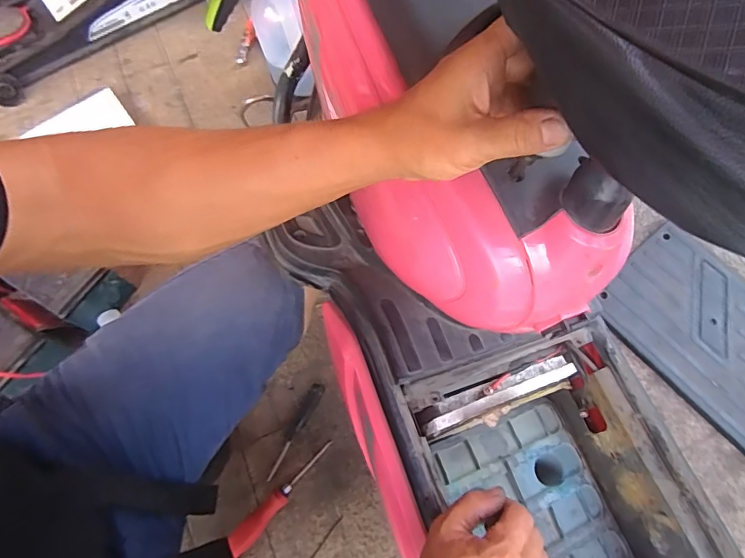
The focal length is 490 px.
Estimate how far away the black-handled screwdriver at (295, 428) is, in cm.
75.8
